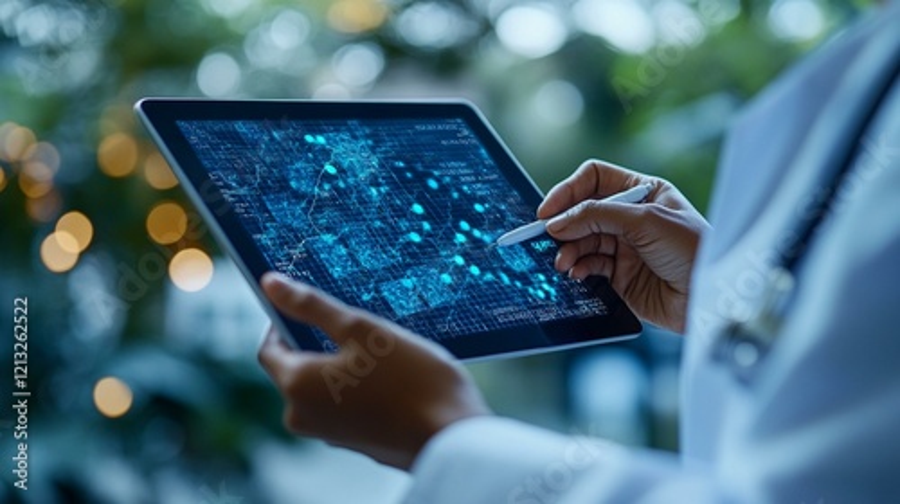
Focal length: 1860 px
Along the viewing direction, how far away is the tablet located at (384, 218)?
0.977 meters
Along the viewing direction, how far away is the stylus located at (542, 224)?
1.023 meters
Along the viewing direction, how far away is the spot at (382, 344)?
0.844 meters
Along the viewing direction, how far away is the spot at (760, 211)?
0.793 meters
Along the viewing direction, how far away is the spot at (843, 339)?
0.739 meters
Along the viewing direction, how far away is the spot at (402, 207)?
0.989 meters
